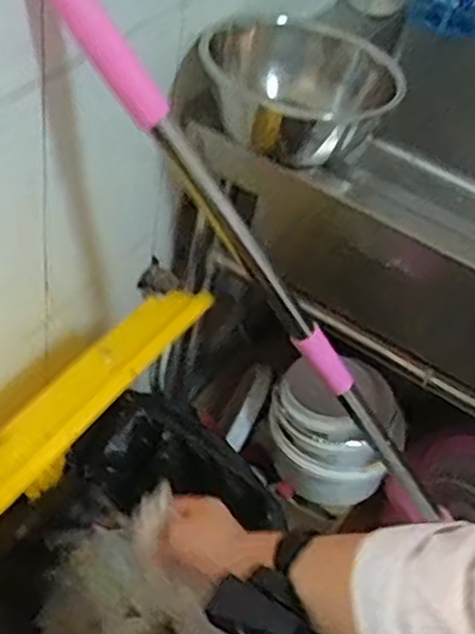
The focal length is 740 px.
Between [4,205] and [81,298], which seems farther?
[81,298]

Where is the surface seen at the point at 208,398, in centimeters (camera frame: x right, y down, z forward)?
(-5.2, 14.5, 131.3)

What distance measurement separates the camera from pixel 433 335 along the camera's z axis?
84.6 cm

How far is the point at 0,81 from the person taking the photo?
0.550 meters

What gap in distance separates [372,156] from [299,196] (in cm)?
47.5

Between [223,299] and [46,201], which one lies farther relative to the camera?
[223,299]

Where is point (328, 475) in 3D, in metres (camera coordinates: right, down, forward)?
(0.134, 0.236, 1.114)

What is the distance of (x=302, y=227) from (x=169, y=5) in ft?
0.920

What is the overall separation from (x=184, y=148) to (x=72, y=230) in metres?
0.208

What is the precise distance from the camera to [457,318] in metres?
0.791

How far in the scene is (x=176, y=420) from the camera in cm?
95.5

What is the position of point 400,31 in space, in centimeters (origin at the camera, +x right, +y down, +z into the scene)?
(23.6, -41.6, 108.3)

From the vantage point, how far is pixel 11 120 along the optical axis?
0.586m

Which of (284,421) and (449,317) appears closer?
(449,317)

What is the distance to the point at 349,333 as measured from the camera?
0.934m

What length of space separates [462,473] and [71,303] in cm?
76.3

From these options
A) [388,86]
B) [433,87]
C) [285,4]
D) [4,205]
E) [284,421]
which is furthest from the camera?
[433,87]

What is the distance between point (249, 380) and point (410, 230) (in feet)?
2.002

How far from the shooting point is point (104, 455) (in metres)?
0.924

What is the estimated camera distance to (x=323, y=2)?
1.024 meters

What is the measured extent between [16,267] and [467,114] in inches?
32.72

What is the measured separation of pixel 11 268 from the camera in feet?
2.255

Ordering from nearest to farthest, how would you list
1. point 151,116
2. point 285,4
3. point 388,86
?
point 151,116 → point 388,86 → point 285,4
